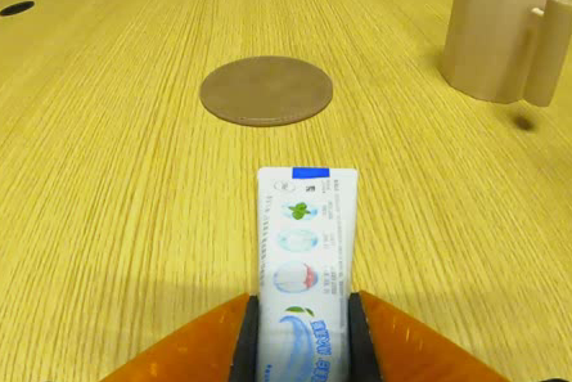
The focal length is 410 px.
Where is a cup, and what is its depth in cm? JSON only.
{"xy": [513, 16], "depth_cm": 24.0}
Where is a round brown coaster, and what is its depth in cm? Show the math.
Location: (262, 90)
Opposite edges: (199, 91), (332, 91)
Apparent span = 332 - 199 = 133 px
Actual span ≈ 9.6 cm
Depth = focal length × actual span / apparent span = 410 × 9.6 / 133 = 29.6 cm
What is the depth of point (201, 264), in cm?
17.2
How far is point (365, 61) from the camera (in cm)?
33.5
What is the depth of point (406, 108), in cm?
27.9
